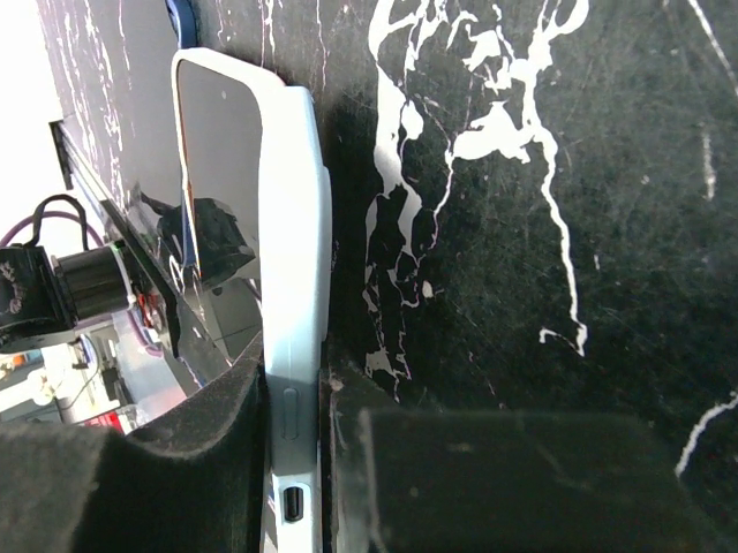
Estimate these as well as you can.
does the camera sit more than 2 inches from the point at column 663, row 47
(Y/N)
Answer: Y
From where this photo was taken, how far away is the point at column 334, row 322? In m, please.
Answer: Somewhere near 0.180 meters.
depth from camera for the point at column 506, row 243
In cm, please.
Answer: It's 11.1 centimeters away.
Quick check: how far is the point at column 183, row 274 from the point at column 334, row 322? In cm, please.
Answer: Just about 18.4 centimeters.
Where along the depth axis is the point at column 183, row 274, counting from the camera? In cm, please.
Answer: Its depth is about 32.6 centimeters.
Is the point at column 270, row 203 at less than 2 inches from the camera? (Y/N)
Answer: N
